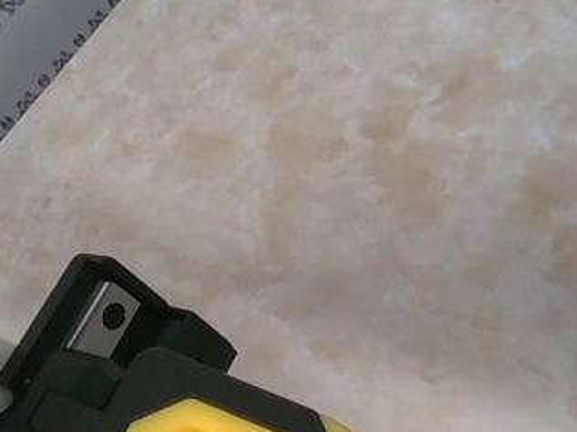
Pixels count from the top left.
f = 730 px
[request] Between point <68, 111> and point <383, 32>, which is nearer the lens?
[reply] point <383, 32>
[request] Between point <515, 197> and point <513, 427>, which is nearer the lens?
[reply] point <513, 427>
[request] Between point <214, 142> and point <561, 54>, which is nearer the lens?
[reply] point <561, 54>
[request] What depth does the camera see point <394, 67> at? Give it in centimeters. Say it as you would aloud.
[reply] fifty-seven centimetres
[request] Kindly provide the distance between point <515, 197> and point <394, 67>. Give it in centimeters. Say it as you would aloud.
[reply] sixteen centimetres
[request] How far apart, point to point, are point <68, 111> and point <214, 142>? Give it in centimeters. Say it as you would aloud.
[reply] seventeen centimetres
